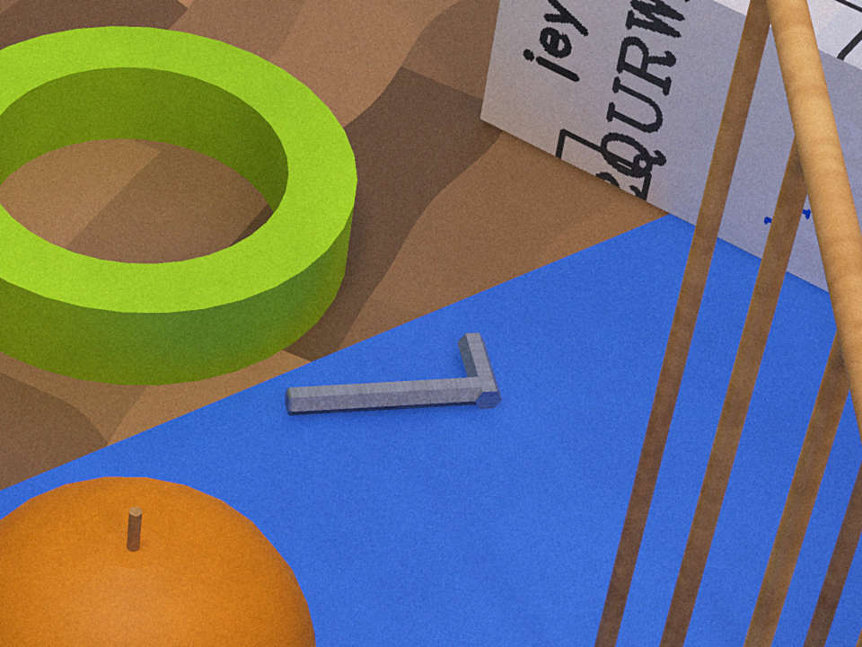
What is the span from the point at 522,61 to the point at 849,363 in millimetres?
355

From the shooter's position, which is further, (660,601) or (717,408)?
(717,408)

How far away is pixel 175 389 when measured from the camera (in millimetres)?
697

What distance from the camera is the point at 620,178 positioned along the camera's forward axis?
768 millimetres

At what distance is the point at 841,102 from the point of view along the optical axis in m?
0.714

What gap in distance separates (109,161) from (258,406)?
97 millimetres

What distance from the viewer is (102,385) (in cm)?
69.4

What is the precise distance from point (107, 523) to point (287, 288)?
0.144 m

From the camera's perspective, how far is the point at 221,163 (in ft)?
2.495

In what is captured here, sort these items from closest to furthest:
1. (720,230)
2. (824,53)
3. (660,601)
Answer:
1. (660,601)
2. (824,53)
3. (720,230)

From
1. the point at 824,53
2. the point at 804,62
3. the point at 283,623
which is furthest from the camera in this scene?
the point at 824,53

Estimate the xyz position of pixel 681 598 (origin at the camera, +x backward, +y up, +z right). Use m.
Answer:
(-0.539, -0.051, 0.047)

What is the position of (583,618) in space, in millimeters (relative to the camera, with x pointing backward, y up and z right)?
(-657, -67, 35)

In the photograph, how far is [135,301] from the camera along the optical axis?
2.238 feet

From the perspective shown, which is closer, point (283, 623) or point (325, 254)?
point (283, 623)

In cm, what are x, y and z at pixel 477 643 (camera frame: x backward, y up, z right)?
(-64.8, -7.2, 1.0)

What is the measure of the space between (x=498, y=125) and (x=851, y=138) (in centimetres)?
10.8

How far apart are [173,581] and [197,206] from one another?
8.16 inches

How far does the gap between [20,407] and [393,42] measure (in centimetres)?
17.9

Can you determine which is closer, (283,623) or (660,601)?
(283,623)

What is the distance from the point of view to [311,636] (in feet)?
1.898

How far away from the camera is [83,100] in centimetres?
75.0

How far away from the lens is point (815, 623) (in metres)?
0.616
